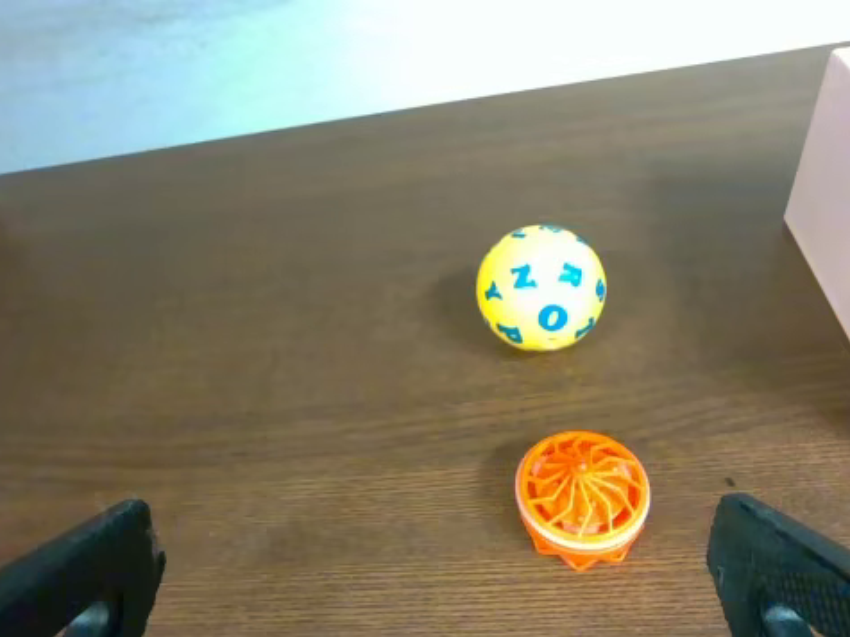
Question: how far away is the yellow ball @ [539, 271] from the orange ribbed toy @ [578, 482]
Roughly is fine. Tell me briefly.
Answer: Roughly 10 cm.

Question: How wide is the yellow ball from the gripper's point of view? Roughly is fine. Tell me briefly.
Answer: 6 cm, roughly.

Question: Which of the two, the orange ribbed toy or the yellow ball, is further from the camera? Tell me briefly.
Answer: The yellow ball is the more distant one.

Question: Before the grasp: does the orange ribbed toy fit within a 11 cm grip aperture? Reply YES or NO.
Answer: YES

